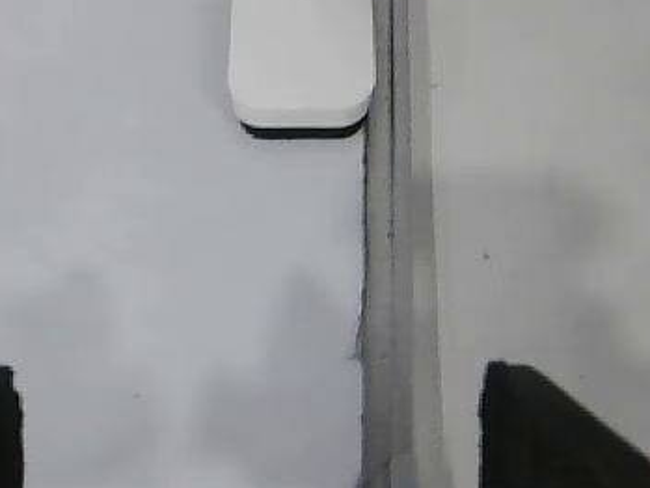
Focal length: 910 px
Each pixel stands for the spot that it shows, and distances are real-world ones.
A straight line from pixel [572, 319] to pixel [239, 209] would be 135 millimeters long.
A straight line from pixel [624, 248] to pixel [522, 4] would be 143 millimeters long.
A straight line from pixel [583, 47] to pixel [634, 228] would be 103 millimeters long.
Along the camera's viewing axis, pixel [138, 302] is 340 millimeters out.
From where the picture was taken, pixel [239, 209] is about 367 millimeters away.
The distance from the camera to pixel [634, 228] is 382 millimeters.
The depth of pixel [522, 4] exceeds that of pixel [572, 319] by 97 millimeters.
